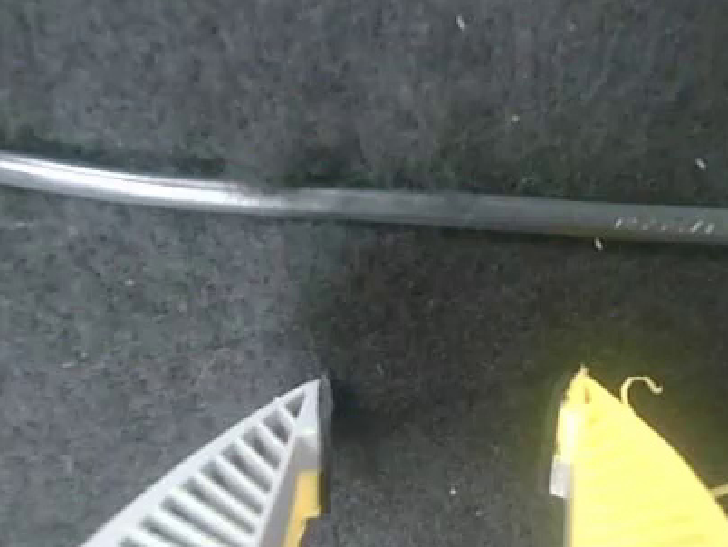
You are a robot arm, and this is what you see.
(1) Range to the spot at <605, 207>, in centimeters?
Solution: around 11.0 centimeters
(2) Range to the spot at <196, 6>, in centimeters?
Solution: around 10.6 centimeters
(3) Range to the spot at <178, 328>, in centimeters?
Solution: around 11.9 centimeters
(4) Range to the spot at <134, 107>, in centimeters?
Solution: around 11.0 centimeters
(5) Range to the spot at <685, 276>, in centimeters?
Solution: around 11.4 centimeters
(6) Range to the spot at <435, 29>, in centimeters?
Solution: around 10.6 centimeters
